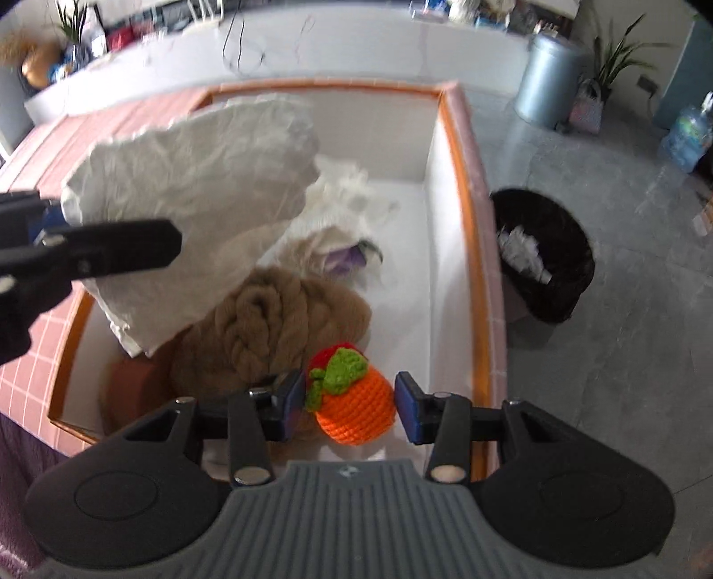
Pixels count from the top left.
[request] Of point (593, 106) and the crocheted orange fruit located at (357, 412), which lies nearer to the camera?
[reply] the crocheted orange fruit located at (357, 412)
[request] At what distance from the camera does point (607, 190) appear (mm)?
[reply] approx. 979 mm
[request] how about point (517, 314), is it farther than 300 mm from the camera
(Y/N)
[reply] Y
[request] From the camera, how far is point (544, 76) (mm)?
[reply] approx. 945 mm
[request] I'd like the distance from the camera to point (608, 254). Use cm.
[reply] approx. 83.4 cm
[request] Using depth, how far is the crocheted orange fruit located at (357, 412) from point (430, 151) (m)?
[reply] approx. 0.256 m
